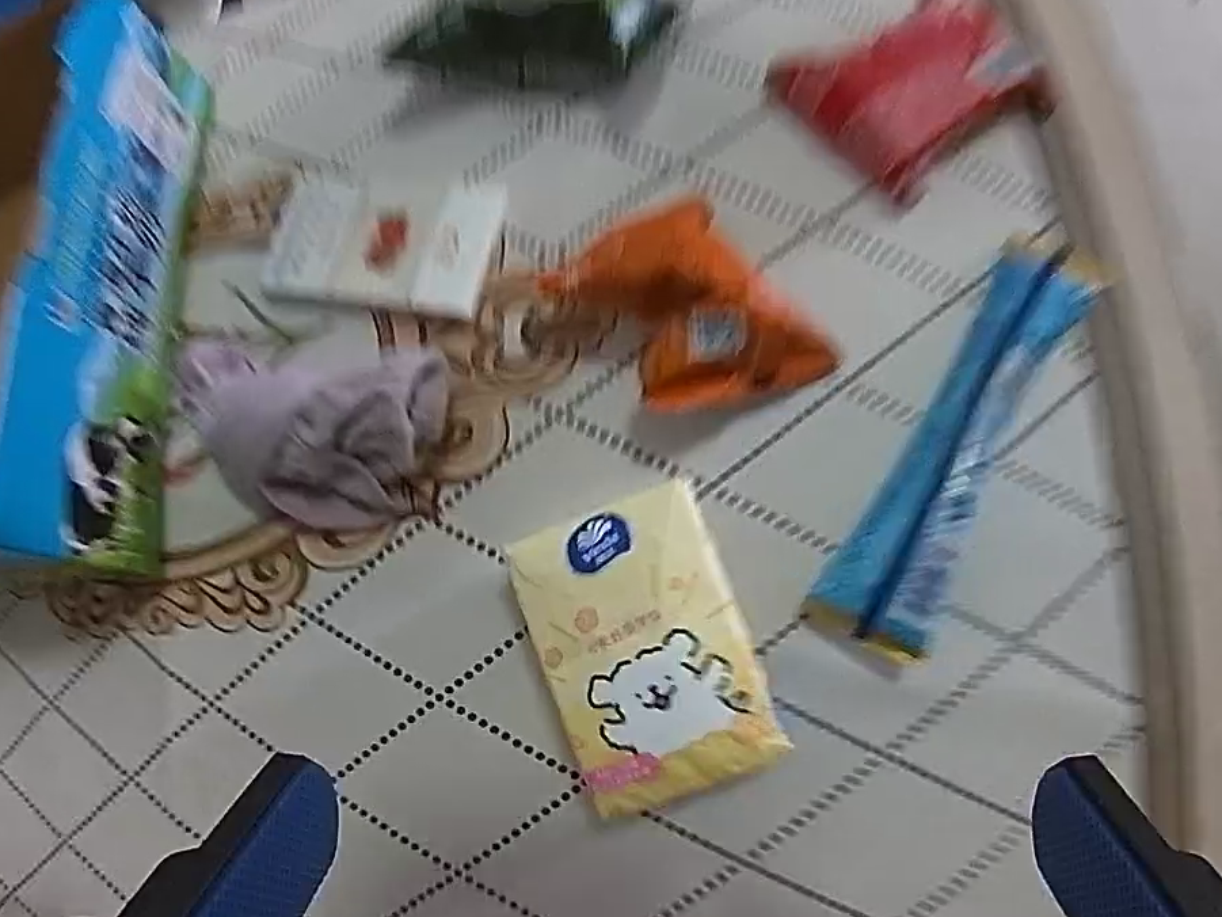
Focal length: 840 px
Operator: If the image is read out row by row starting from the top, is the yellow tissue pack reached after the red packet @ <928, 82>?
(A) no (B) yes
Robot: B
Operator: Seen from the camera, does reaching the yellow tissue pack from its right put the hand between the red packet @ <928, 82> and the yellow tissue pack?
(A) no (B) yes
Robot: B
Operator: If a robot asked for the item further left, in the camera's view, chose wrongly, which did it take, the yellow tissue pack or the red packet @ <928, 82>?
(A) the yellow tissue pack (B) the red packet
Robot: B
